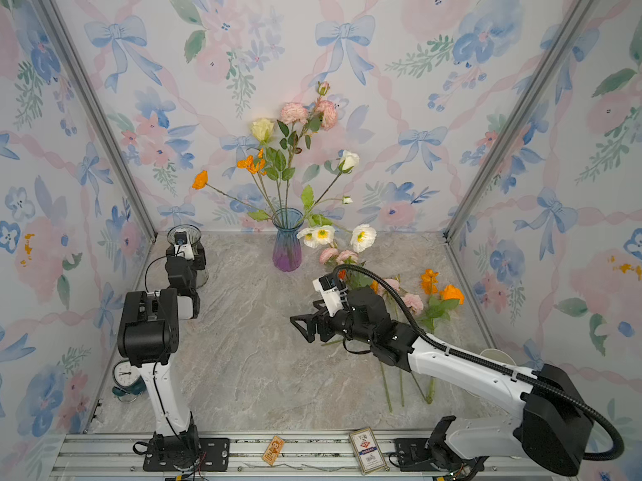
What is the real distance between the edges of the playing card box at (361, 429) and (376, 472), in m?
0.09
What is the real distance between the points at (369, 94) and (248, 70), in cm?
34.0
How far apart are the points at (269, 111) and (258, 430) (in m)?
0.88
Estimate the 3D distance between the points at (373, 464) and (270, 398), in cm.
29.4
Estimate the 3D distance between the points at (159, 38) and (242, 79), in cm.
21.6
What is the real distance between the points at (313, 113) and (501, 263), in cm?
74.8
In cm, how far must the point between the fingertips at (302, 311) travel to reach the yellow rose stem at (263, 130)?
52.5
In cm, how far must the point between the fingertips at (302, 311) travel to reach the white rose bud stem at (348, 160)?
41.9
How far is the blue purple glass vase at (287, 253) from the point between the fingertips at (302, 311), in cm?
34.3
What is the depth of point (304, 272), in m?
1.12
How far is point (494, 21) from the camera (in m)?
0.74
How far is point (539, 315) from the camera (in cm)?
83.7
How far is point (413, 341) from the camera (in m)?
0.58
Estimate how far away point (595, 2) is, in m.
0.68
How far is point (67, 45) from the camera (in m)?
0.75
